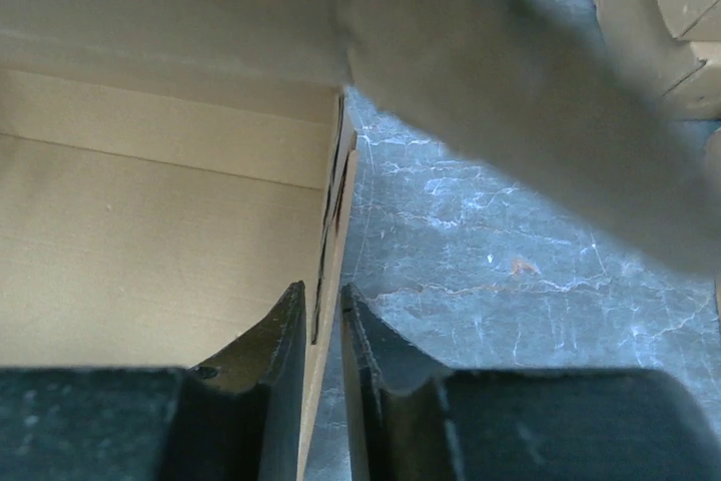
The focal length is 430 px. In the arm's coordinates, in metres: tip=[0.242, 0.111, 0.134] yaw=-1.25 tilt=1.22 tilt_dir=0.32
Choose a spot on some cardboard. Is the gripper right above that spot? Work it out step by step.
Cardboard: pixel (696, 22)
Spot straight below the gripper: (321, 335)
Gap right in the picture ~ 0.221 m
Gap up in the picture ~ 0.173 m
Picture right, in the arm's axes = (cos(yaw), sin(yaw)) = (cos(-1.25), sin(-1.25)) = (0.315, -0.949)
Picture up, in the arm's axes = (-sin(yaw), cos(yaw)) = (0.949, 0.315)
Move = gap right * picture right + gap up * picture up = 0.221 * (0.315, -0.949) + 0.173 * (0.949, 0.315) = (0.234, -0.155) m
Goal = tip + move = (0.242, 0.111) + (0.234, -0.155) = (0.476, -0.044) m
Length of the move = sqrt(0.234**2 + (-0.155)**2) = 0.281 m
Lined up (within 0.02 m)? 0.281 >= 0.02, so no
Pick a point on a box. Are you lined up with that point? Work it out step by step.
Box: pixel (693, 74)
Spot straight below the gripper: (321, 335)
Gap right in the picture ~ 0.234 m
Gap up in the picture ~ 0.156 m
Picture right, in the arm's axes = (cos(yaw), sin(yaw)) = (cos(-1.25), sin(-1.25)) = (0.315, -0.949)
Picture up, in the arm's axes = (-sin(yaw), cos(yaw)) = (0.949, 0.315)
Move = gap right * picture right + gap up * picture up = 0.234 * (0.315, -0.949) + 0.156 * (0.949, 0.315) = (0.222, -0.173) m
Goal = tip + move = (0.242, 0.111) + (0.222, -0.173) = (0.464, -0.062) m
Length of the move = sqrt(0.222**2 + (-0.173)**2) = 0.281 m
Lined up (within 0.02 m)? 0.281 >= 0.02, so no
